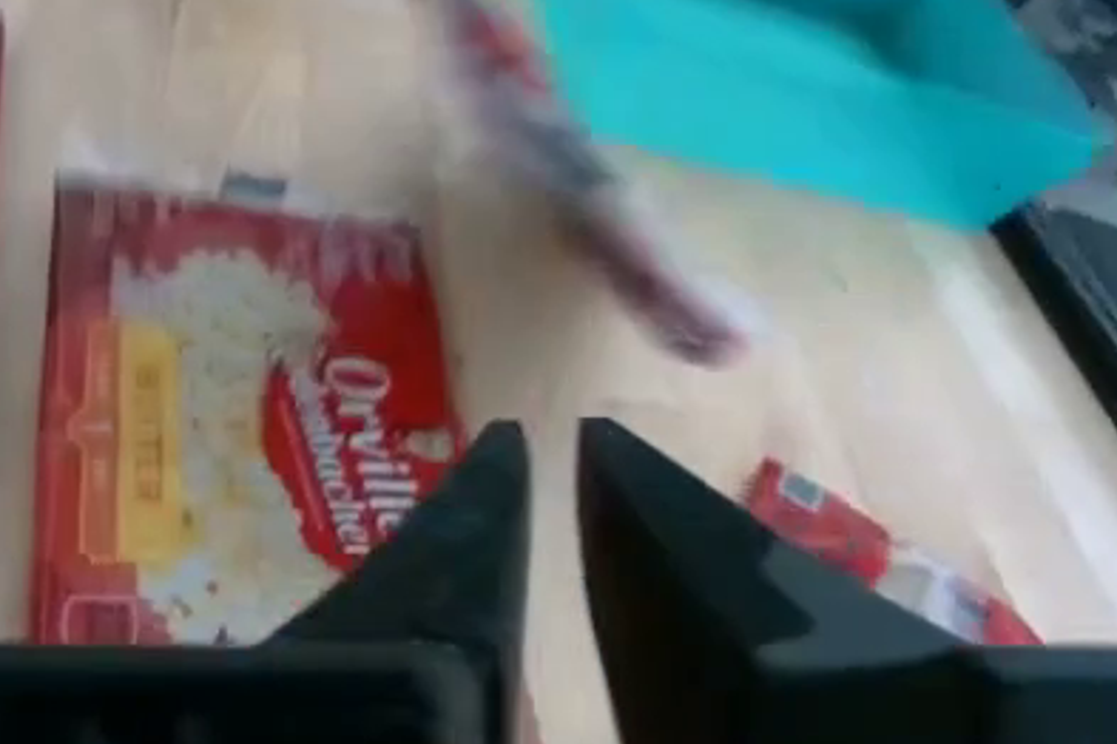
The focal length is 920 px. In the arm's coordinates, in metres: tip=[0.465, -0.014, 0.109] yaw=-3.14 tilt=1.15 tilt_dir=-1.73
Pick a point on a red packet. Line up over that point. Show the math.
Red packet: pixel (248, 424)
Where the gripper would land: (331, 733)
Gap right in the image: about -0.027 m
Gap up in the image: about 0.066 m
Image right, in the arm's axes = (cos(yaw), sin(yaw)) = (cos(-3.14), sin(-3.14)) = (-1.000, -0.002)
Image up, in the arm's axes = (-sin(yaw), cos(yaw)) = (0.002, -1.000)
Move = gap right * image right + gap up * image up = -0.027 * (-1.000, -0.002) + 0.066 * (0.002, -1.000) = (0.027, -0.066) m
New position = tip + move = (0.465, -0.014) + (0.027, -0.066) = (0.492, -0.080) m
Length of the move = sqrt(0.027^2 + (-0.066)^2) = 0.071 m
Lined up already (within 0.02 m)? 0.071 >= 0.02, so no
